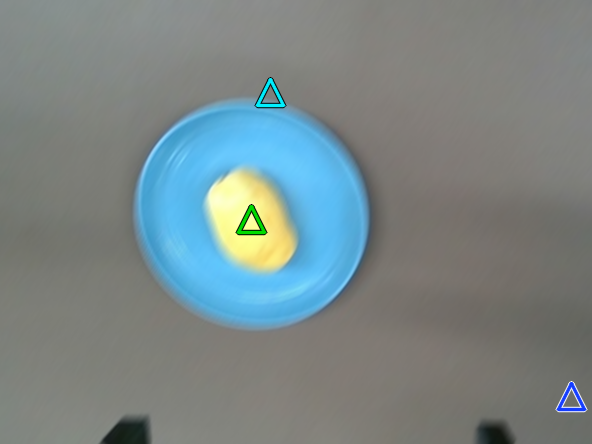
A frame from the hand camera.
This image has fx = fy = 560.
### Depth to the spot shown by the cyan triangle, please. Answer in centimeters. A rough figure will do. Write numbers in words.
Forty-seven centimetres

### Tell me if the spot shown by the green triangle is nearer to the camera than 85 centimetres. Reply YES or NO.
YES

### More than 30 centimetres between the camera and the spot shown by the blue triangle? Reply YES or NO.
YES

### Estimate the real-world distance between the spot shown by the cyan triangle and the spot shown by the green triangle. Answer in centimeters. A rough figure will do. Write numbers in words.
Eleven centimetres

